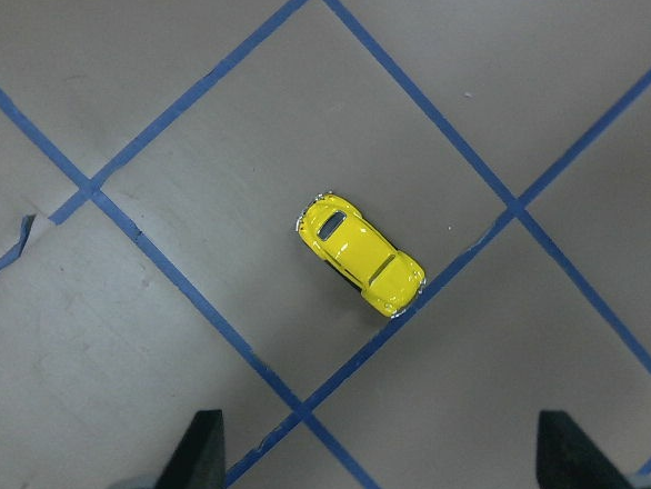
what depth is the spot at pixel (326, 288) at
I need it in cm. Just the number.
41.6

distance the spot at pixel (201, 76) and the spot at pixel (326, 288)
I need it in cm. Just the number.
19.4

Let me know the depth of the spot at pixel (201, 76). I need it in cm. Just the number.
40.3

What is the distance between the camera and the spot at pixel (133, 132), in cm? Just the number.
40.1

